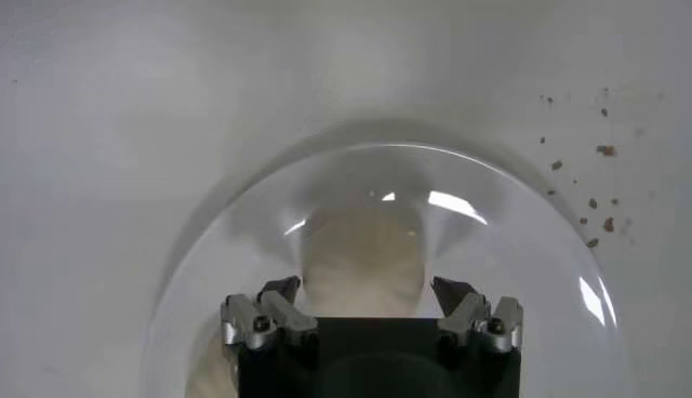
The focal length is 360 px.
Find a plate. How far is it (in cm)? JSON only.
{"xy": [519, 249], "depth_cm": 24.7}
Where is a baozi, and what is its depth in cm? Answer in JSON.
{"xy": [362, 261], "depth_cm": 24.3}
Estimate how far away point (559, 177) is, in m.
0.265
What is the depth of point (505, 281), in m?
0.251
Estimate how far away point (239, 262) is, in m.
0.234
